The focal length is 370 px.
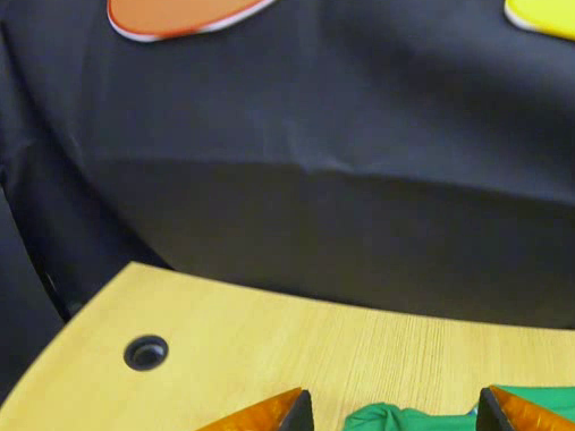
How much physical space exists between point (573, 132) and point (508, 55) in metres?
0.09

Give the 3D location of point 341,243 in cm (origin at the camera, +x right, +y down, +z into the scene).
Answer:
(5.3, 3.1, 35.2)

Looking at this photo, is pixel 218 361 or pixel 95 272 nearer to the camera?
pixel 218 361

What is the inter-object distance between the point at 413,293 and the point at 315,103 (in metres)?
0.23

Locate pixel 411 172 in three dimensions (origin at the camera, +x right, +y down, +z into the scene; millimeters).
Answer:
(100, -41, 284)

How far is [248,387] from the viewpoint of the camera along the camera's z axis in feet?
1.04

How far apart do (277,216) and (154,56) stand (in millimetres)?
248

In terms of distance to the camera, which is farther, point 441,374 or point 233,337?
point 233,337

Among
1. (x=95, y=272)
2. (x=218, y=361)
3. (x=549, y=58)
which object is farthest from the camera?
(x=95, y=272)

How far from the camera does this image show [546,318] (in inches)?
11.88

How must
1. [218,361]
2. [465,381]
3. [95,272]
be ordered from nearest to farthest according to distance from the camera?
[465,381], [218,361], [95,272]

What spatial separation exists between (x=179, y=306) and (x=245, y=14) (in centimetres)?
37.0

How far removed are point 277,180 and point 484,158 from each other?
18.5cm

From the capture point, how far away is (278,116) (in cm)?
31.4

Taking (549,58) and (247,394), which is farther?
(247,394)

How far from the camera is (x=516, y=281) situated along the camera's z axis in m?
0.29

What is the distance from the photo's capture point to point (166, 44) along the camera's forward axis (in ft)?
1.12

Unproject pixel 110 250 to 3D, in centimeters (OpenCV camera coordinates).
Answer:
(-27.6, 4.9, 50.8)

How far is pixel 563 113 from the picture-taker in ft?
0.71

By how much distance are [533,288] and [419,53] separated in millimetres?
276

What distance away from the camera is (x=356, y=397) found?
0.28 metres

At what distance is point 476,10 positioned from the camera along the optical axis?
0.736 feet

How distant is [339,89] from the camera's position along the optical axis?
0.29 m
